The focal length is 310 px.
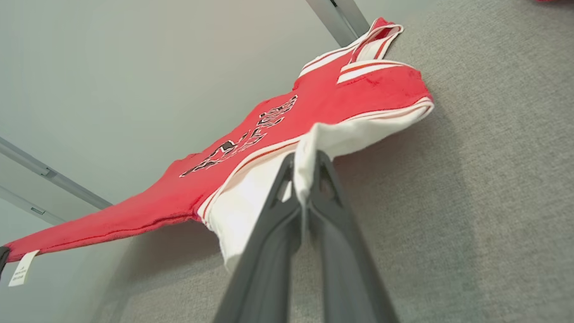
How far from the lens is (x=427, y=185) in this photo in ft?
0.589

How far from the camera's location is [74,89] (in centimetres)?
79.5

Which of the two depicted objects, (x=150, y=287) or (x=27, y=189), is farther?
(x=27, y=189)

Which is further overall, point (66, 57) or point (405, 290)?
point (66, 57)

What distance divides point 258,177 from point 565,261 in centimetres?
14.5

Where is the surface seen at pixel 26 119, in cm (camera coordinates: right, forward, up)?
(-74.6, 87.9, 12.0)

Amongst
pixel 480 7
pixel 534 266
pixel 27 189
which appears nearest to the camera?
pixel 534 266

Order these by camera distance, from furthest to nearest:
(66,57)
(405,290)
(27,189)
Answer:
(27,189)
(66,57)
(405,290)

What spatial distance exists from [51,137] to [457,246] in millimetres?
1107

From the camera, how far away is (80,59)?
0.729 metres

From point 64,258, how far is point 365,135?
1.116m

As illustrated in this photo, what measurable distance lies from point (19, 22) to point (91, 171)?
0.489 m

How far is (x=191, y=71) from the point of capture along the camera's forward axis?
724mm

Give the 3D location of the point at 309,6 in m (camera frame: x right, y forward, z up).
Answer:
(0.046, 0.601, 0.311)

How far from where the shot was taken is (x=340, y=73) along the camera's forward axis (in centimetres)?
25.8

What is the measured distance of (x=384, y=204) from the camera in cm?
19.1

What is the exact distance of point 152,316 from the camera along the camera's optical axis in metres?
0.292

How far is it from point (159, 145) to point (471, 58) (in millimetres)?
849

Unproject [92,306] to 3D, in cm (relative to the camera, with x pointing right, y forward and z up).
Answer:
(-24.7, 40.9, -18.3)

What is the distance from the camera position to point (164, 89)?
76.7 centimetres

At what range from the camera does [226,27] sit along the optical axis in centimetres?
64.3

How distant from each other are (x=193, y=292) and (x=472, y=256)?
0.216m

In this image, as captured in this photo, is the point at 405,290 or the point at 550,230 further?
the point at 405,290
